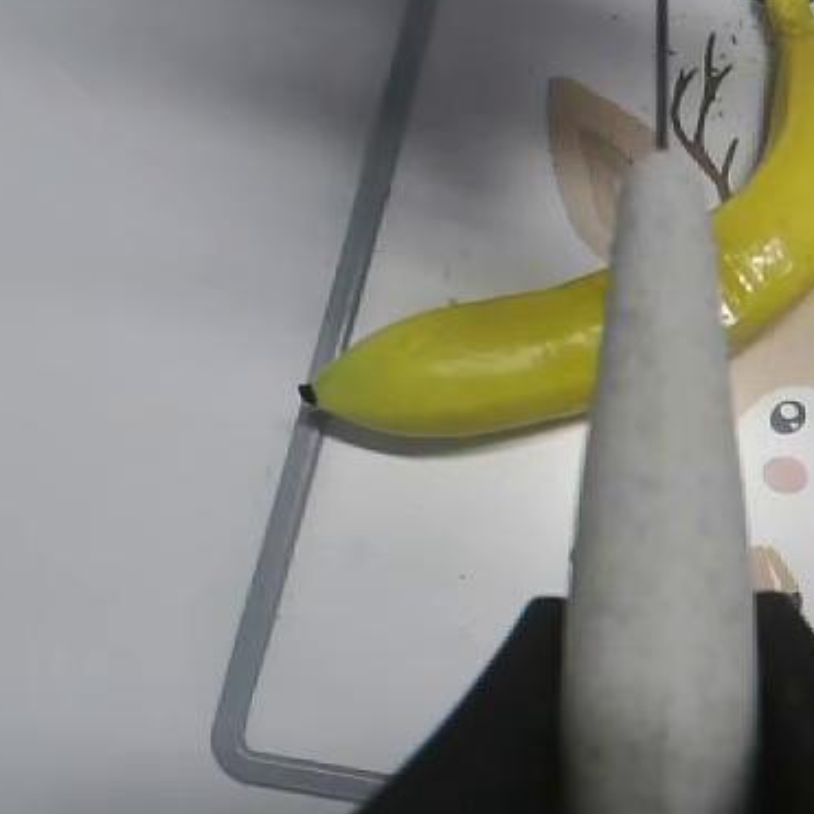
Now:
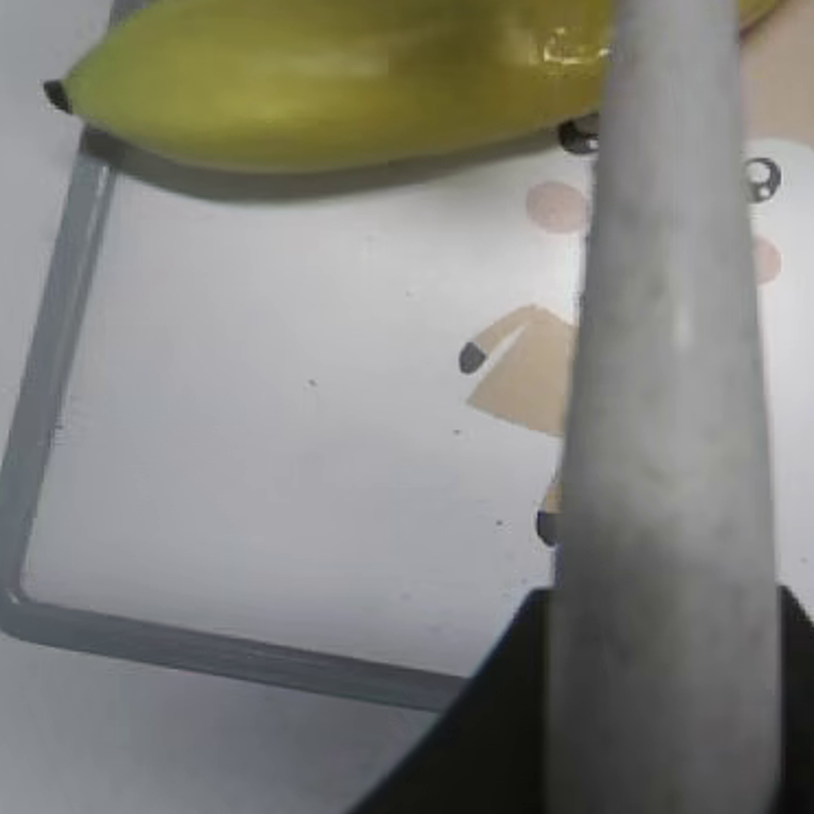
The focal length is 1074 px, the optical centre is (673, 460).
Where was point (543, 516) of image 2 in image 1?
hidden
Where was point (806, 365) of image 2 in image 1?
out of view
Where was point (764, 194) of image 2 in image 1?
[794, 426]
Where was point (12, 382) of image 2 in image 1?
[242, 586]
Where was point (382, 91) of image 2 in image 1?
[531, 378]
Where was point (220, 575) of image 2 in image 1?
[393, 729]
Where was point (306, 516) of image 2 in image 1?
[457, 681]
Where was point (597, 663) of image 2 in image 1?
moved
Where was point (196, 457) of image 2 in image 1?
[377, 638]
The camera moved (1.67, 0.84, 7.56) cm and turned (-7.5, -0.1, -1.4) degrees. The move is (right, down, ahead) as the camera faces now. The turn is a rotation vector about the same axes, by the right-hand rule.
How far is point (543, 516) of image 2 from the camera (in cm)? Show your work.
Same point in image 1: hidden, so can't triangulate
Estimated depth ≈ 23.0 cm
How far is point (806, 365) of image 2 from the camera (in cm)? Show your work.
Same point in image 1: out of view, so can't triangulate
Estimated depth ≈ 23.8 cm
